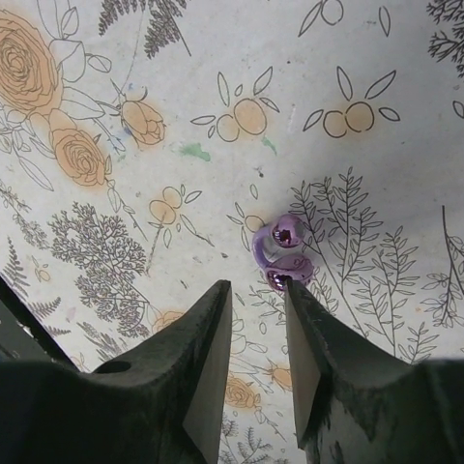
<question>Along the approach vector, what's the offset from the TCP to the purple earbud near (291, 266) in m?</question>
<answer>0.015 metres</answer>
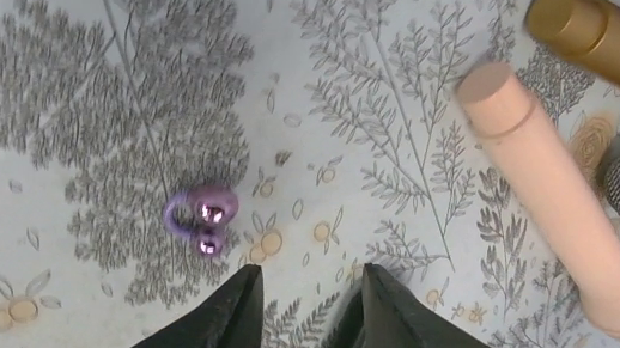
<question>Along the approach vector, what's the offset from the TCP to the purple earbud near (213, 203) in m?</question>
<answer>0.045 metres</answer>
